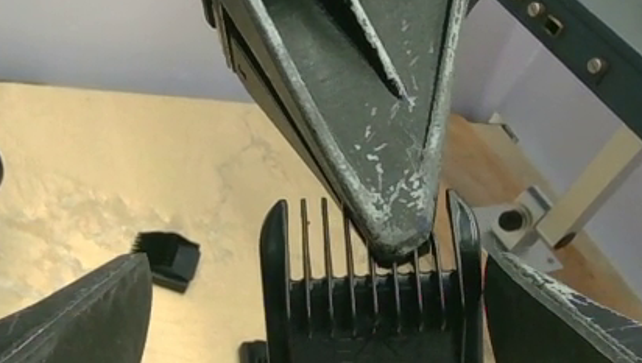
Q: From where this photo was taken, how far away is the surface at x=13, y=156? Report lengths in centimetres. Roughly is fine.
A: 57 centimetres.
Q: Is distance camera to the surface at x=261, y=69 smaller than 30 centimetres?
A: Yes.
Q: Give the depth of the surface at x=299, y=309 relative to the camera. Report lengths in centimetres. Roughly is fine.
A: 15 centimetres.
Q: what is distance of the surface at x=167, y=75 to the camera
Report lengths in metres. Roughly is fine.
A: 0.74 metres.
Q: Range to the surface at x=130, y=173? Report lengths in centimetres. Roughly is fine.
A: 61 centimetres.
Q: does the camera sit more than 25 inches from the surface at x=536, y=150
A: Yes.
